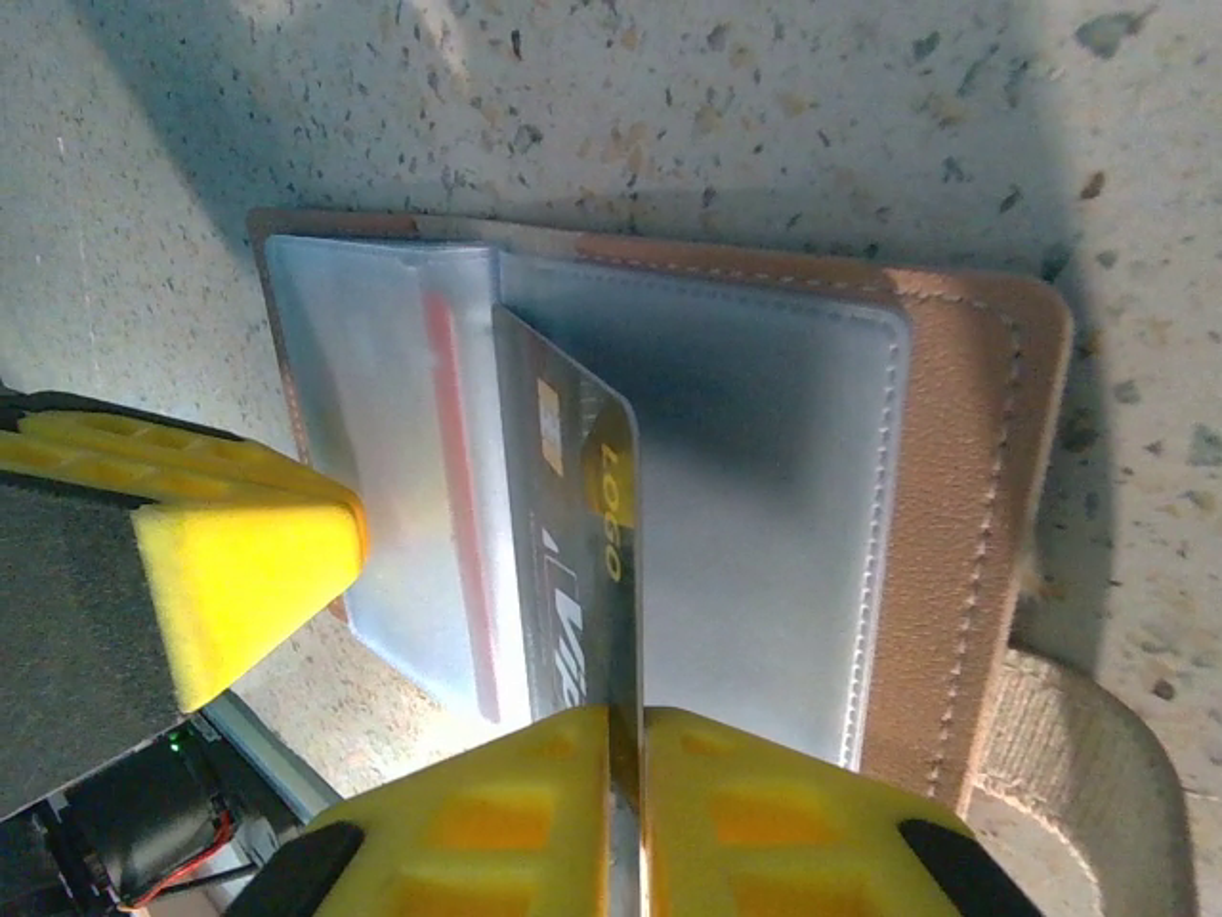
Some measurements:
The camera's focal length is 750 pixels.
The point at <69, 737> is 2.8 inches above the work surface.
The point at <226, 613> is 1.9 inches above the work surface.
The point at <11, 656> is 2.9 inches above the work surface.
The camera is 3.1 inches above the work surface.
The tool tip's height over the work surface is 1.1 inches.
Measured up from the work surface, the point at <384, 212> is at 0.0 inches.
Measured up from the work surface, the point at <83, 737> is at 2.8 inches.
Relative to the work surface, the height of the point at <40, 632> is 2.8 inches.
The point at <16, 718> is 3.0 inches above the work surface.
